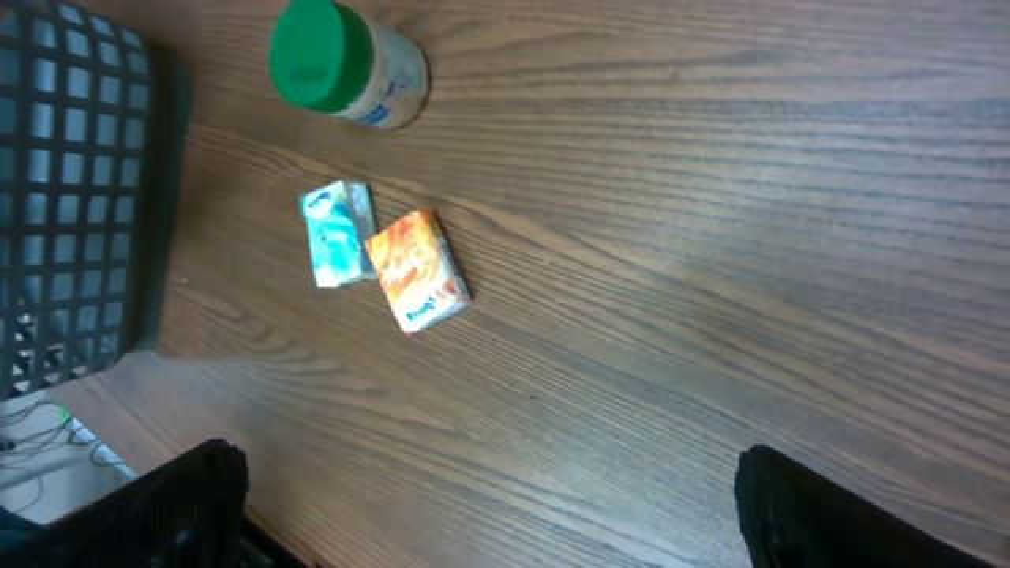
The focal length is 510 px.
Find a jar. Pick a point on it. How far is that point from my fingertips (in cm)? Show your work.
Where the fingertips would meet: pixel (499, 469), depth ≈ 9.5 cm
Jar: pixel (349, 70), depth ≈ 29.8 cm
Ahead = object depth − fingertip depth = 29.8 − 9.5 = 20.3 cm
Right of the fingertips ≈ -8.8 cm
Down from the fingertips ≈ -15.9 cm
Straight-line distance = √(ahead² + right² + down²) = √(20.3² + (-8.8)² + (-15.9)²) = 27.2 cm
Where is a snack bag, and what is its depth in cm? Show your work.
Position in the image: (407, 250)
Edges: (396, 223), (438, 319)
Apparent span = √((438 − 396)² + (319 − 223)²) = 105 px
Physical span ≈ 7.4 cm
Distance = focal length × physical span ÷ apparent span = 510 × 7.4 ÷ 105 = 35.9 cm
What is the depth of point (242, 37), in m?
0.461
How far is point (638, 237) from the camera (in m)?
0.303
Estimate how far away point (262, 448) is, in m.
0.493
